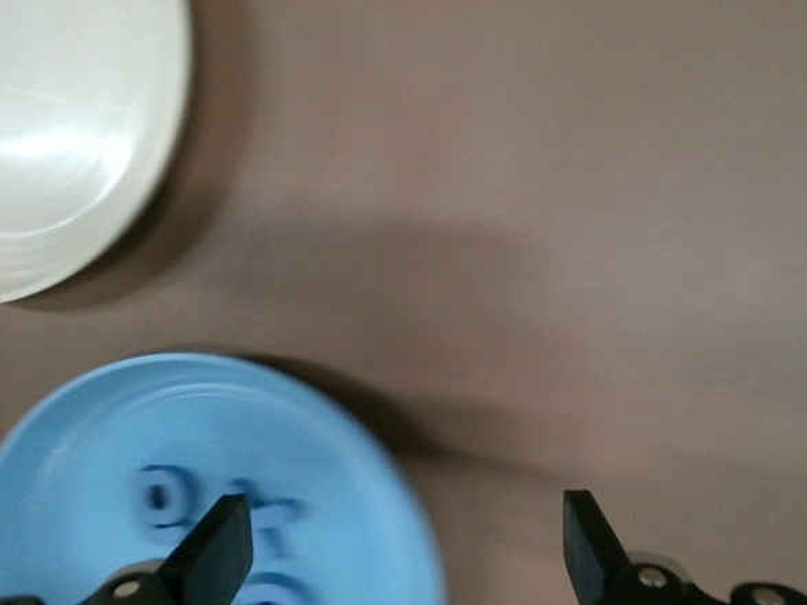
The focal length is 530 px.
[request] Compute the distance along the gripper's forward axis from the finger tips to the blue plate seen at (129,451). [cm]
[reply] ~6.1 cm.
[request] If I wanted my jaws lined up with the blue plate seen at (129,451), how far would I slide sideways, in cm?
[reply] 12.2 cm to the left.
